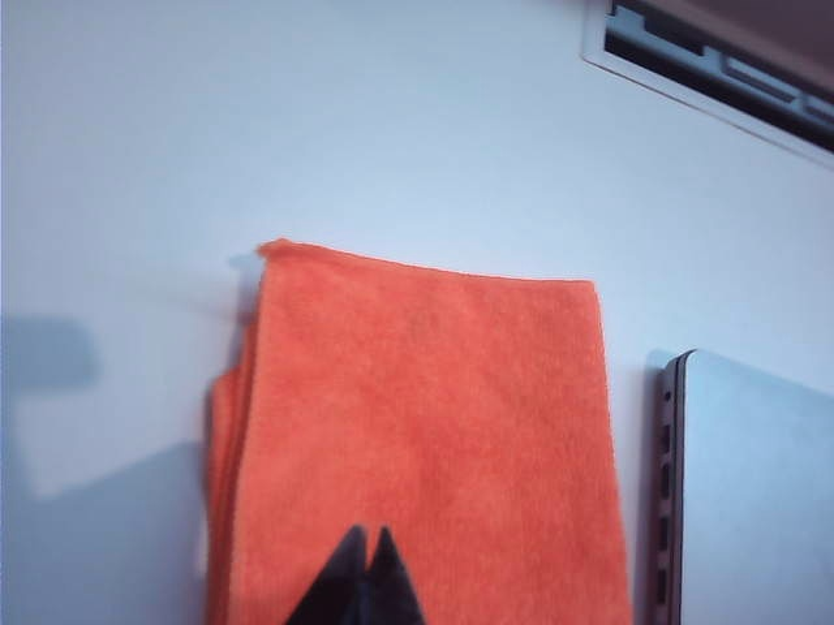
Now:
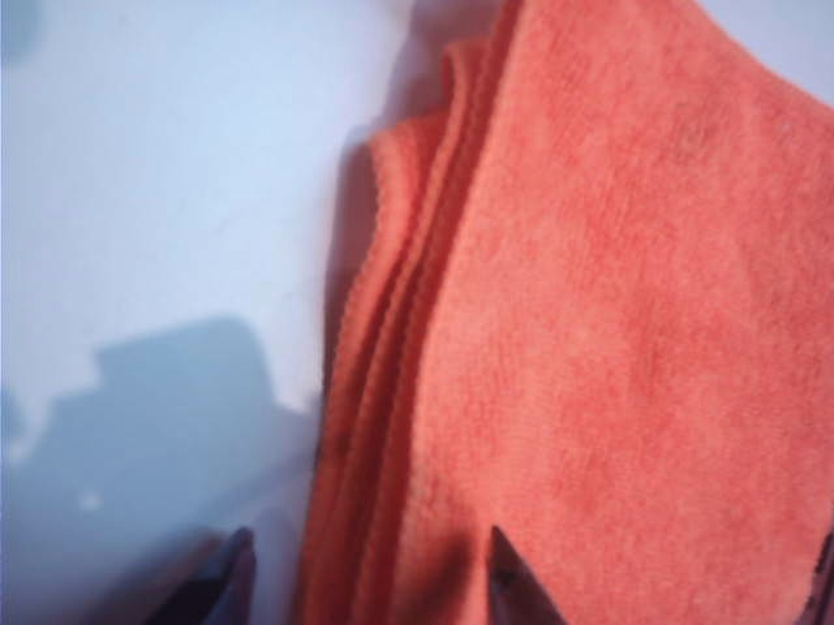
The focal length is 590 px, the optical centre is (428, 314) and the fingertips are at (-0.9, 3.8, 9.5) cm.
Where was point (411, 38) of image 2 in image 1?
[236, 327]
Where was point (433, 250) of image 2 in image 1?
[242, 429]
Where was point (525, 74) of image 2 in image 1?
[273, 330]
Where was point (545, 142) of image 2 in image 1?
[303, 356]
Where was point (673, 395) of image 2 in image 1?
[453, 481]
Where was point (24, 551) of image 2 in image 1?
out of view
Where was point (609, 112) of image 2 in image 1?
[349, 329]
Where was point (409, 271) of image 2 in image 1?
[234, 443]
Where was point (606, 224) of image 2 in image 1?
[373, 387]
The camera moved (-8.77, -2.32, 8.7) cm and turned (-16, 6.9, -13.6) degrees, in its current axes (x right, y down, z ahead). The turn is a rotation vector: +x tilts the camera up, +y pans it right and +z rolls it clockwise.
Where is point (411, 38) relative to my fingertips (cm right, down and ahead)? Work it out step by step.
In image 1: (236, 327)
Lens distortion: small
With the camera's turn undone = (236, 327) rotated by (16, -6.9, 13.6) degrees = (166, 97)
Disparity in x = 166 - 411 = -245 px
Pixels from centre = 166 - 428 = -262 px
Depth = (focal length * move right - pixels from centre * move ahead) / disparity = (590 * (-8.77) - (-262) * 8.7) / (-245) = (-5174.3 - (-2279.4)) / (-245) = -2894.9 / (-245) = 11.8 cm
Right of the camera = (x - centre x) * depth / focal length = (411 - 428) * 11.8 / 590 = -0.3 cm
Down from the camera = (y - centre y) * depth / focal length = (38 - 314) * 11.8 / 590 = -5.5 cm
Offset = (right, down, depth) - fingertips = (-0.3, -5.5, 11.8) - (-0.9, 3.8, 9.5) = (0.6, -9.3, 2.3) cm
If I closed now, would that point be between the fingertips? no
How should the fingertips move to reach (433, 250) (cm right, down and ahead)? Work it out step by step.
In image 1: (242, 429)
Lens distortion: small
With the camera's turn undone = (242, 429) rotated by (16, -6.9, 13.6) degrees = (158, 208)
Disparity in x = 158 - 433 = -275 px
Pixels from centre = 158 - 428 = -270 px
Depth = (focal length * move right - pixels from centre * move ahead) / disparity = (590 * (-8.77) - (-270) * 8.7) / (-275) = (-5174.3 - (-2349)) / (-275) = -2825.3 / (-275) = 10.3 cm
Right of the camera = (x - centre x) * depth / focal length = (433 - 428) * 10.3 / 590 = 0.1 cm
Down from the camera = (y - centre y) * depth / focal length = (250 - 314) * 10.3 / 590 = -1.1 cm
Offset = (right, down, depth) - fingertips = (0.1, -1.1, 10.3) - (-0.9, 3.8, 9.5) = (1.0, -4.9, 0.8) cm
If I closed now, would that point be between the fingertips? no
